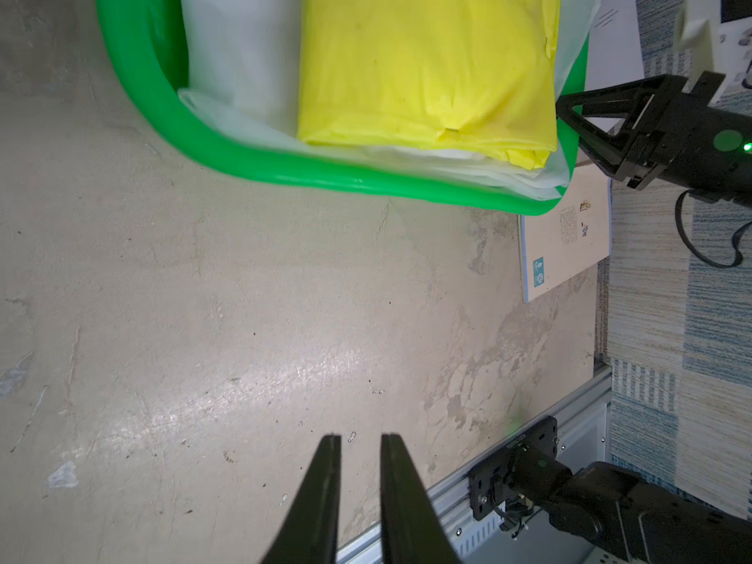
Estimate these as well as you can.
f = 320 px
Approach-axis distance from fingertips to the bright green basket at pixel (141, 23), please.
0.113 metres
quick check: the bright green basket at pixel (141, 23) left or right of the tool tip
left
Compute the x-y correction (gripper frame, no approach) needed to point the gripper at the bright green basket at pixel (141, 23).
left 0.102 metres, up 0.116 metres
